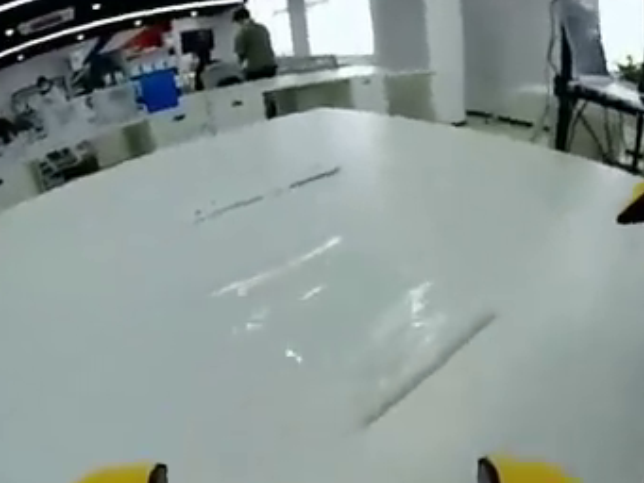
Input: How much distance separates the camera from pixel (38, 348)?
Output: 346 millimetres.
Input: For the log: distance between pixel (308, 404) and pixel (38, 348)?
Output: 314 millimetres.
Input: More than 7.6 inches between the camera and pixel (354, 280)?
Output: Yes.
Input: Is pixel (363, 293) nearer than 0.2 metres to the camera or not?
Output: No.
